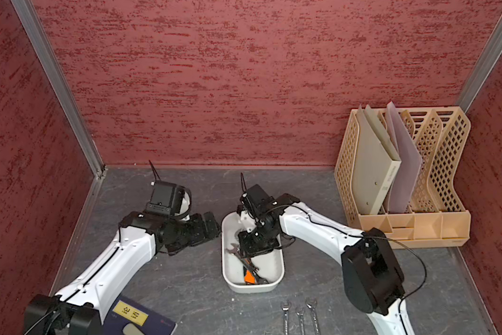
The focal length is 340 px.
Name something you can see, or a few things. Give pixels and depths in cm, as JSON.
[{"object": "beige plastic file organizer", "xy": [436, 214], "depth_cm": 99.7}, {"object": "purple file folder", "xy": [401, 194], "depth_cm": 100.8}, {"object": "dark blue book", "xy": [155, 328], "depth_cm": 86.6}, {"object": "beige file folder", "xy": [376, 169], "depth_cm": 86.5}]
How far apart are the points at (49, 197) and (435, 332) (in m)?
1.102
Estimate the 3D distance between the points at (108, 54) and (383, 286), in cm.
89.5
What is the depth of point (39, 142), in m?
0.922
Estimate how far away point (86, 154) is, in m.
1.184
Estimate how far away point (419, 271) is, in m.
0.980
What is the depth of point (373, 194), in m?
0.929
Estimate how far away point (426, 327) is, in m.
0.879
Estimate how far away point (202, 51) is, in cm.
92.9
